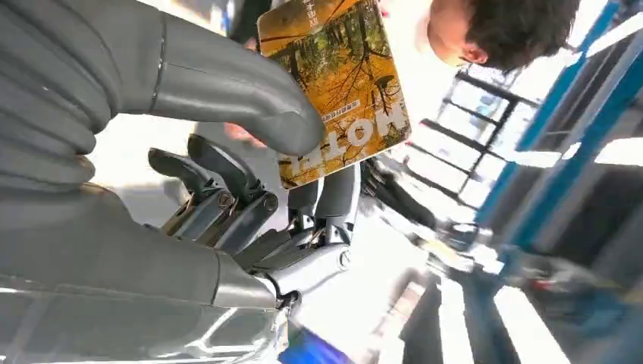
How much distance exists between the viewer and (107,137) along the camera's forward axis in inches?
17.73

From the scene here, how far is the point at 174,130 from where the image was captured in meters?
0.56

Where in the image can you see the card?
(338, 83)

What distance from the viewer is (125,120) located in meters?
0.47
